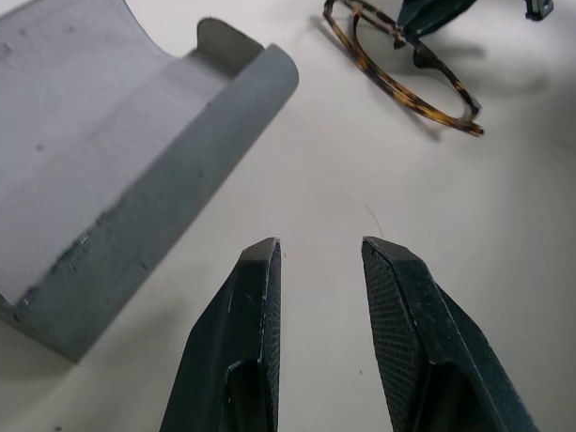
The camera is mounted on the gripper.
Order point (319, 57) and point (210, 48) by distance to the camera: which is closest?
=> Point (210, 48)
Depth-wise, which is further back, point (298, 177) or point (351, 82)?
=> Point (351, 82)
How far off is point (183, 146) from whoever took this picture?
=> 5.1 inches
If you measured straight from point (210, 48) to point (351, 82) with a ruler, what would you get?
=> 3.2 inches
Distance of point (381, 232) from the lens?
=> 6.3 inches
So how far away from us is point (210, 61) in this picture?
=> 7.6 inches
